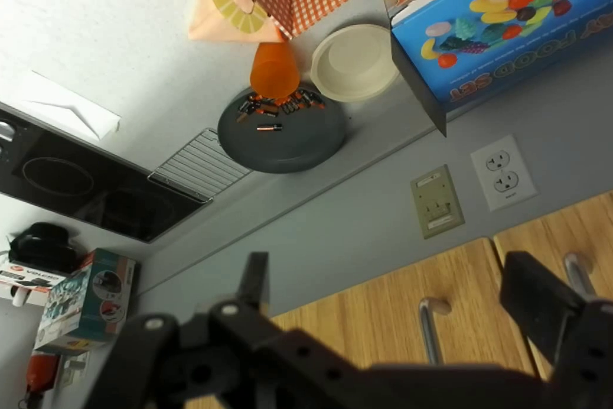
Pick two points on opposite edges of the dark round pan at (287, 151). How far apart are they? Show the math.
Real size: about 25.8 cm
Opposite edges: (218, 126), (344, 139)
Size in the image = sqrt((344 - 218)^2 + (139 - 126)^2) = 127 px
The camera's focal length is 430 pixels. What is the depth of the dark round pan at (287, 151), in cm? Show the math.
Depth = focal length * real size / size in the image = 430 * 25.8 / 127 = 87.4 cm
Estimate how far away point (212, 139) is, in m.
0.92
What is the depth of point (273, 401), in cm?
9.9
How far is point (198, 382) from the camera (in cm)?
11.6
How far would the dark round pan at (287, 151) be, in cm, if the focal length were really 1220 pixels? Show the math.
Depth = focal length * real size / size in the image = 1220 * 25.8 / 127 = 247.8 cm
